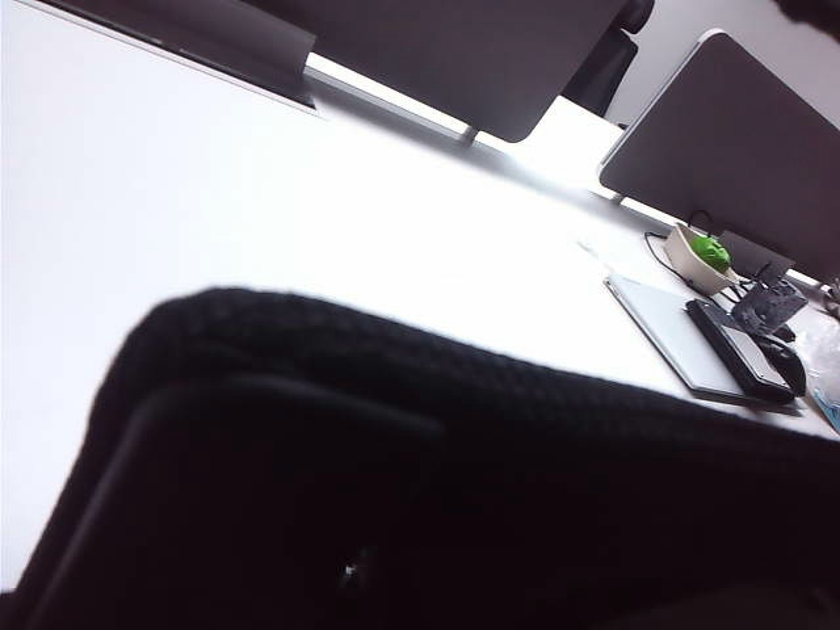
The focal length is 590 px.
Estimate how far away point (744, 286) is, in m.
1.280
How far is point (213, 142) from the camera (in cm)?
58.0
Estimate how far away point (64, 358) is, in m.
0.322
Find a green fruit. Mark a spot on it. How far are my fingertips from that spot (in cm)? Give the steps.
Where the fingertips would meet: pixel (372, 555), depth ≈ 9.5 cm
Green fruit: pixel (706, 248), depth ≈ 116.3 cm
Ahead = object depth − fingertip depth = 116.3 − 9.5 = 106.8 cm
Right of the fingertips ≈ 54.5 cm
Down from the fingertips ≈ -17.0 cm
Total distance = √(ahead² + right² + down²) = √(106.8² + 54.5² + (-17.0)²) = 121.1 cm
